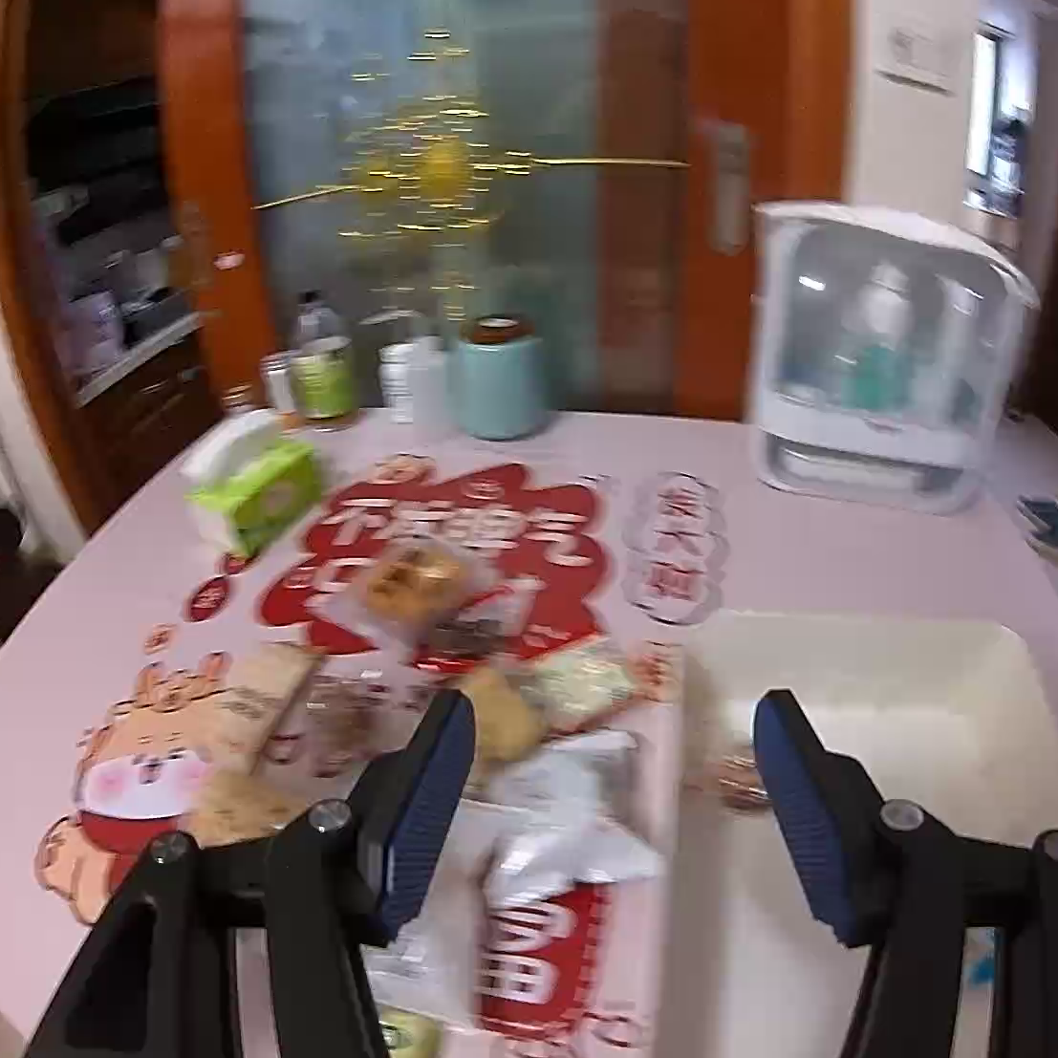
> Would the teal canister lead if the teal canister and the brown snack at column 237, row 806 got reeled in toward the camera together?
no
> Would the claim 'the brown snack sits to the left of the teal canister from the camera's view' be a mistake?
no
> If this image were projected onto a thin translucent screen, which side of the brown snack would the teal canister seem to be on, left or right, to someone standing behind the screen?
left
